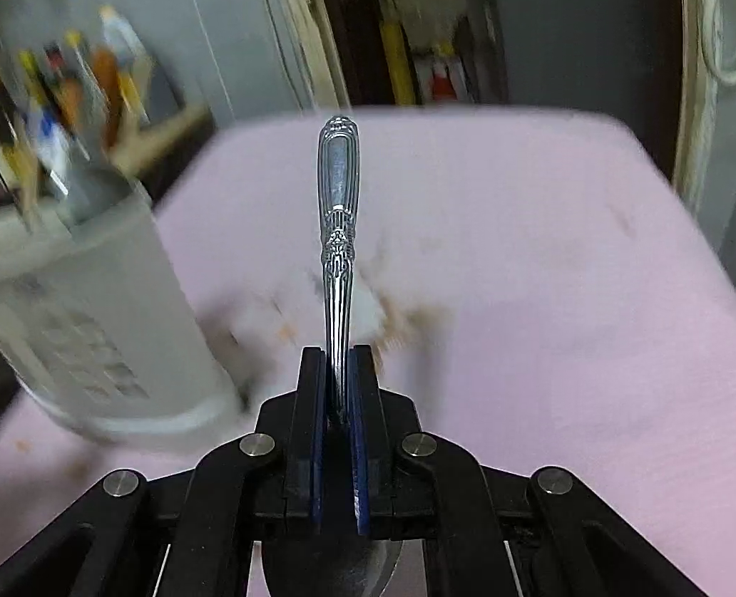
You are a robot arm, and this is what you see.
Is the surface at (402, 434) nearer to the camera than the surface at (545, 125), or the other way round? Use a full sentence. Of the surface at (545, 125) and the surface at (402, 434), the lower depth value goes to the surface at (402, 434).
The surface at (560, 34) vs the surface at (112, 178), which is nearer the lens? Use a full sentence. Between the surface at (560, 34) and the surface at (112, 178), the one that comes first in depth is the surface at (112, 178).
Is the surface at (684, 90) farther from the camera than the surface at (412, 226)? (yes/no) Yes
Range to the surface at (462, 82)? Use a full sentence. The estimated depth of the surface at (462, 82) from the camera is 1533 mm.
What's the 3D distance the surface at (545, 125) to the surface at (684, 90)? Use a full sentence. A straight line from the surface at (545, 125) to the surface at (684, 90) would be 534 mm long.
The surface at (112, 178) and the surface at (412, 226): distance? Use a full sentence. Between the surface at (112, 178) and the surface at (412, 226), the distance is 210 mm.
need distance the surface at (462, 82) to the surface at (402, 434)
Use a full sentence. The Euclidean distance from the surface at (462, 82) to the surface at (402, 434) measures 1718 mm.
